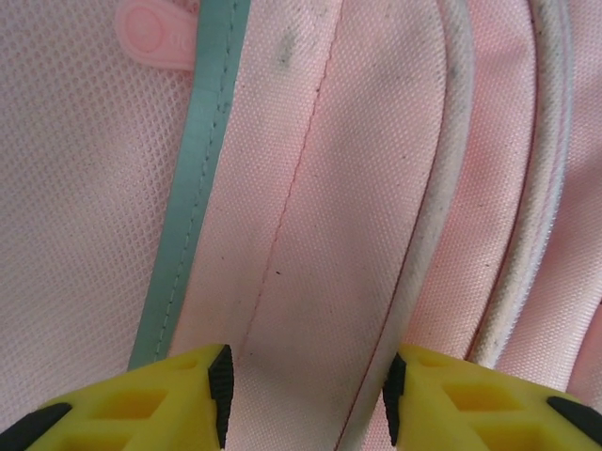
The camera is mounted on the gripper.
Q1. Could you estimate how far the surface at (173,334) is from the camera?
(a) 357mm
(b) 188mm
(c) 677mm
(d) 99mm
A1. (d) 99mm

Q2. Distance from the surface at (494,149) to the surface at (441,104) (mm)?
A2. 18mm.

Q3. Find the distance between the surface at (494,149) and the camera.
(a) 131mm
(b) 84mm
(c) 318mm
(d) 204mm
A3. (b) 84mm

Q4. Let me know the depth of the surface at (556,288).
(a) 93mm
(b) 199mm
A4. (a) 93mm

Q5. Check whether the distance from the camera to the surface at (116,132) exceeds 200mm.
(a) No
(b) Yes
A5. (a) No

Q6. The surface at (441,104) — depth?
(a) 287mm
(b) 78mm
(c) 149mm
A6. (b) 78mm

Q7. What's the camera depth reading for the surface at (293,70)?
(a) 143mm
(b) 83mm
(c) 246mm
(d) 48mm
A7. (b) 83mm

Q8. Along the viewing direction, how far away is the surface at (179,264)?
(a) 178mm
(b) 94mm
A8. (b) 94mm

